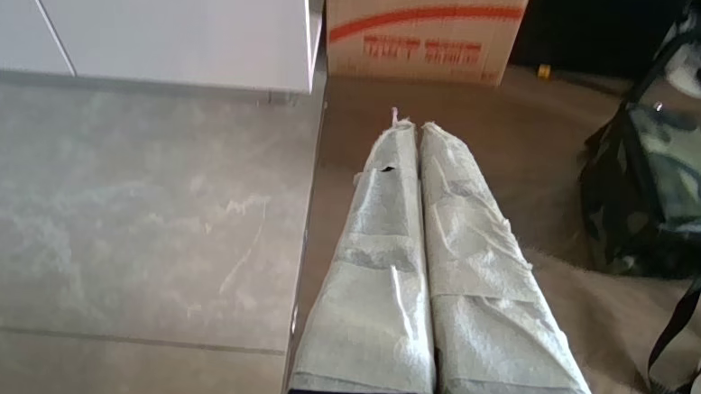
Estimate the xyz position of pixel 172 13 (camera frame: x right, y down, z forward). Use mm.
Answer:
(-232, -240, 755)

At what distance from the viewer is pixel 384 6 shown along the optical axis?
89.1 cm

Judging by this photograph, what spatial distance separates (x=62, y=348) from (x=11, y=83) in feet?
1.702

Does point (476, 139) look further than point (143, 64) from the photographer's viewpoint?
Yes

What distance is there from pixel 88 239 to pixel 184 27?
33.4 centimetres

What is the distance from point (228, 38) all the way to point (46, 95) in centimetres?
41.8

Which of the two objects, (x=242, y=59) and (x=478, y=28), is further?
(x=478, y=28)

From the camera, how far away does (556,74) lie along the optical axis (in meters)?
1.044

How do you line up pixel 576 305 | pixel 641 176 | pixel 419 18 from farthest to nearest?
pixel 419 18, pixel 576 305, pixel 641 176

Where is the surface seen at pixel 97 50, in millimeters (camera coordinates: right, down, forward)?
(-360, -209, 826)

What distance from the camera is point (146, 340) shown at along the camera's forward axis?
2.500ft

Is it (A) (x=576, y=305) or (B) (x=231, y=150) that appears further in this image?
(B) (x=231, y=150)

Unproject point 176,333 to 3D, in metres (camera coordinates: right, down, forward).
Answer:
(-0.227, 0.177, 0.769)

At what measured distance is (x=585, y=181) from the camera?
88.3cm

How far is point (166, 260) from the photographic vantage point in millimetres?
827

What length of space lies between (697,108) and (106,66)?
992 millimetres

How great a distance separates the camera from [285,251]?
33.07 inches

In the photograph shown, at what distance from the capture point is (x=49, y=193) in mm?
886

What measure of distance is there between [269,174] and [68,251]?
307 mm

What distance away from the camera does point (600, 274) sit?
831 mm

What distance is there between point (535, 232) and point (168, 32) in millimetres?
599

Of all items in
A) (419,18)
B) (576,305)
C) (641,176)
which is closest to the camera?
(641,176)

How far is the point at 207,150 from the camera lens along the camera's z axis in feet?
3.070
